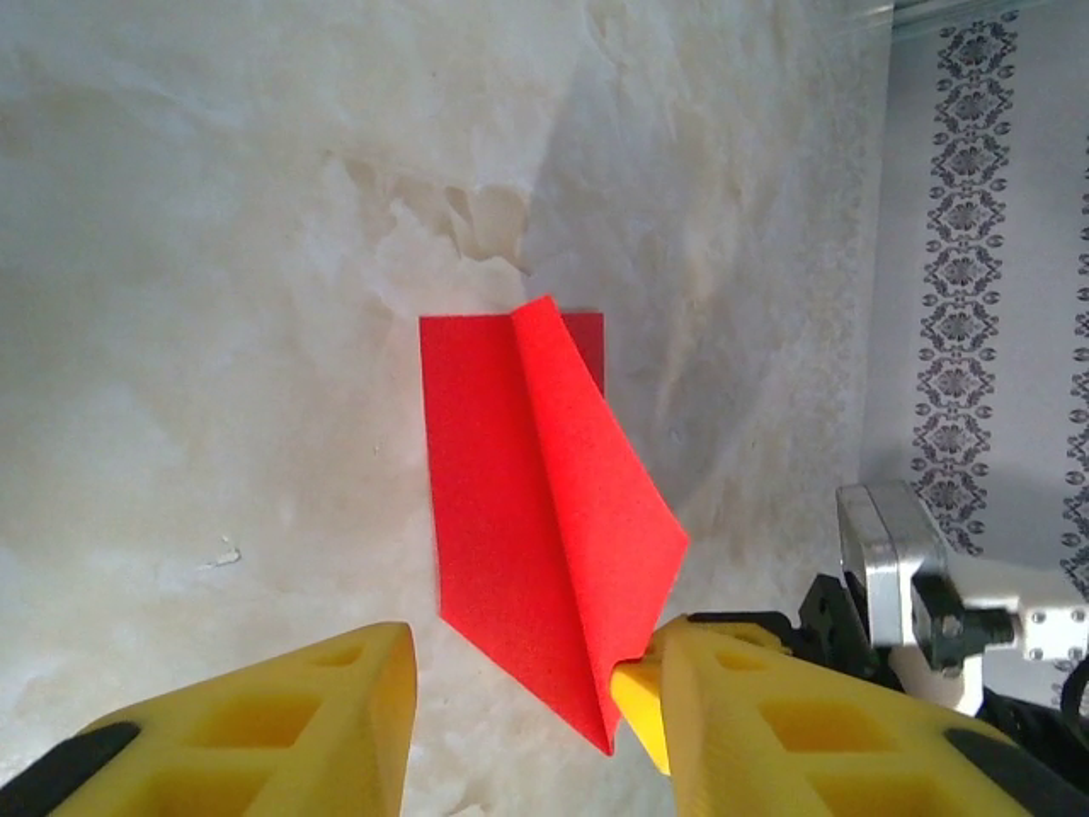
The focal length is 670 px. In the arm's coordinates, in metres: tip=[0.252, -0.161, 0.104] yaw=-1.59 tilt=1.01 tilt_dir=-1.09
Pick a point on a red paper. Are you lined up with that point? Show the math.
Red paper: pixel (562, 543)
Where the gripper would land if lowered straight down: (199, 557)
Error right in the image: about 0.128 m
Error up in the image: about -0.019 m (measured in the arm's xy plane; from this camera angle, the point appears above the landing spot)
Image right, in the arm's axes = (cos(yaw), sin(yaw)) = (cos(-1.59), sin(-1.59)) = (-0.019, -1.000)
Image up, in the arm's axes = (-sin(yaw), cos(yaw)) = (1.000, -0.019)
Move = error right * image right + error up * image up = 0.128 * (-0.019, -1.000) + (-0.019) * (1.000, -0.019) = (-0.021, -0.128) m
Target = tip + move = (0.252, -0.161) + (-0.021, -0.128) = (0.231, -0.289) m
Length of the move = sqrt((-0.021)^2 + (-0.128)^2) = 0.130 m
Lined up (within 0.02 m)? 0.130 >= 0.02, so no
